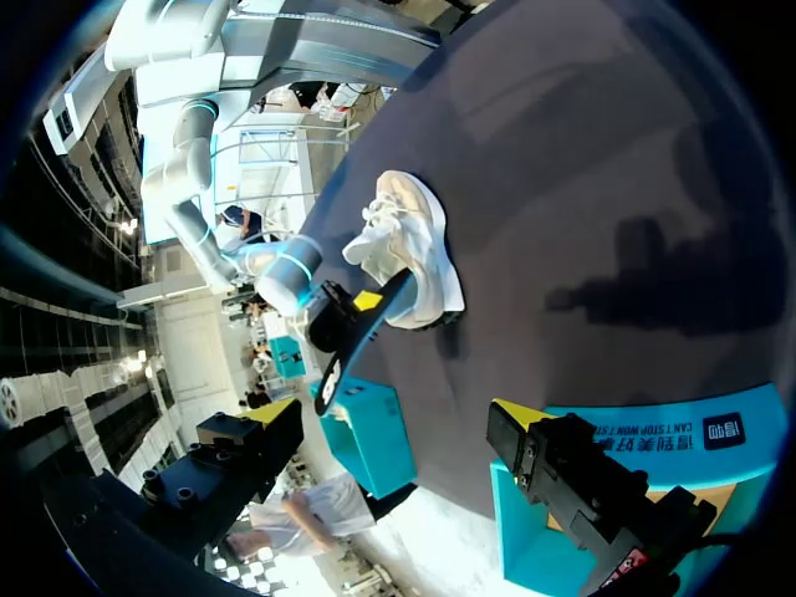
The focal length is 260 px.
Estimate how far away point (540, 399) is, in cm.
32.1
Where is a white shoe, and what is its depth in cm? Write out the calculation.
Location: (402, 236)
Opposite edges: (348, 261), (443, 240)
Apparent size = √((443 - 348)² + (261 - 240)²) = 97 px
Actual size ≈ 15.4 cm
Depth = focal length × actual size / apparent size = 260 × 15.4 / 97 = 41.3 cm
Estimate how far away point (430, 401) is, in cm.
53.5
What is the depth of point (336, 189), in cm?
72.5
